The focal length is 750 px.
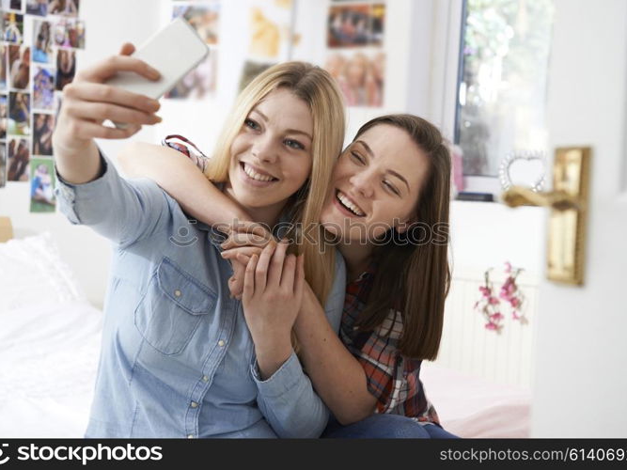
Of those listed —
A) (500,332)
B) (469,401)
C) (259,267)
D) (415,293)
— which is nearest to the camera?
(259,267)

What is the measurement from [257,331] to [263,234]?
0.39 feet

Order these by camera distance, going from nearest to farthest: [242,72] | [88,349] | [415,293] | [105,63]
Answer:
[105,63], [415,293], [88,349], [242,72]

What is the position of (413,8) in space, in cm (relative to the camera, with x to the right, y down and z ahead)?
(33, -75, 249)

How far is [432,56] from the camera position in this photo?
8.58ft

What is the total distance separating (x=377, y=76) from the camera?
255cm

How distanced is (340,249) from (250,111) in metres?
0.25

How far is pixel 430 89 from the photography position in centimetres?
262

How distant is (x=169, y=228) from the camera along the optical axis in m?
0.96

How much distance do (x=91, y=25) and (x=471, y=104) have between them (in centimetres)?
132

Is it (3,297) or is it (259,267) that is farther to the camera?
(3,297)

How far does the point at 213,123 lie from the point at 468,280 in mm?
1084

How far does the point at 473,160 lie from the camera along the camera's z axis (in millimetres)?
2570

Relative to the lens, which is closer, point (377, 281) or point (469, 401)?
point (377, 281)

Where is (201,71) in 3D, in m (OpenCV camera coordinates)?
(-0.41, -0.60, 2.79)

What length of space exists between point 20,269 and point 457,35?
1.59m

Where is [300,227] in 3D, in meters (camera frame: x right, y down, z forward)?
(-0.02, -0.01, 1.01)

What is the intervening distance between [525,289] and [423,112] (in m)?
0.74

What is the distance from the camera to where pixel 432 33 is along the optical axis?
2.61m

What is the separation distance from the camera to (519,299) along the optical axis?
2231mm

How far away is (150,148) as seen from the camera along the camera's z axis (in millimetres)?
1094

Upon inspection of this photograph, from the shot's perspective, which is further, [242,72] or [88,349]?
[242,72]

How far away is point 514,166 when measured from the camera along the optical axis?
2278mm
